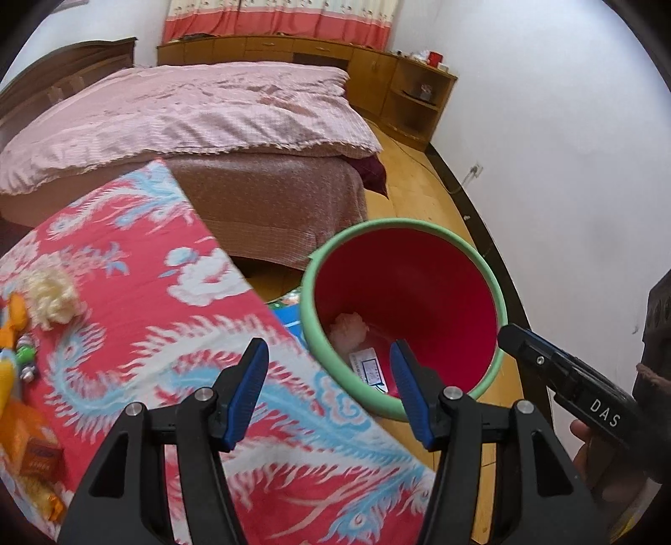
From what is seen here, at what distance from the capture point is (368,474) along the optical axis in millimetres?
130

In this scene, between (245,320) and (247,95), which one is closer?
(245,320)

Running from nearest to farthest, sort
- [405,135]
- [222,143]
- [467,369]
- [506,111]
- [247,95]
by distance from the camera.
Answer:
[467,369]
[222,143]
[247,95]
[506,111]
[405,135]

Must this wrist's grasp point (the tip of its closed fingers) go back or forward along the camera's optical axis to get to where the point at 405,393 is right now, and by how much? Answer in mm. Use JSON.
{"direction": "back", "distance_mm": 37}

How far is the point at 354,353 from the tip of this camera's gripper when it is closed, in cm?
32.6

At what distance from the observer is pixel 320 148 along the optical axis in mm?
541

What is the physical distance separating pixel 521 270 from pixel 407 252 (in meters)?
0.983

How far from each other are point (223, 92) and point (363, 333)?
99.3cm

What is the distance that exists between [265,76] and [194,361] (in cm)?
140.1

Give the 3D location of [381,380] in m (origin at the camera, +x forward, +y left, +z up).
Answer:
(0.422, -0.085, -0.181)

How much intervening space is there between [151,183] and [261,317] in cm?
25.9

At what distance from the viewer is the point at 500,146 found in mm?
1089

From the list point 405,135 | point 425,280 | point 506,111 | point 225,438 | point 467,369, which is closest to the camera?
point 225,438

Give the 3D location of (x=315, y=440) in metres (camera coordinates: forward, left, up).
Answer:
(0.141, 0.011, -0.104)

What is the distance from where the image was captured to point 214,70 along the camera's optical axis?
1128 mm

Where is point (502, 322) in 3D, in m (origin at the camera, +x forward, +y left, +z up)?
(0.254, -0.200, -0.053)

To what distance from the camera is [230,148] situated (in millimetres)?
515

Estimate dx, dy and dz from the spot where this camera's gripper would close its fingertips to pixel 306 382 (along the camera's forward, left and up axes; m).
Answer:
(0.035, 0.017, -0.037)

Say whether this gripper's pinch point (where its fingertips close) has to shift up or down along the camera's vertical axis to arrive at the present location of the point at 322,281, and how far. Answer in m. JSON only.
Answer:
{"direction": "up", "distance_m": 0.030}

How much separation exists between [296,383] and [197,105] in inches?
35.33

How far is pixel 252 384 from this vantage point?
0.091m

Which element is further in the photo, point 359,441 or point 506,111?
point 506,111

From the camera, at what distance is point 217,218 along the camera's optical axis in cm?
61.6

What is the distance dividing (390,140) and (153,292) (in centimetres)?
231.2

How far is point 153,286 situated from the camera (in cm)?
18.3

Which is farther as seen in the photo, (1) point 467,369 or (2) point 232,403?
(1) point 467,369

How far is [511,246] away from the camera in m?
1.038
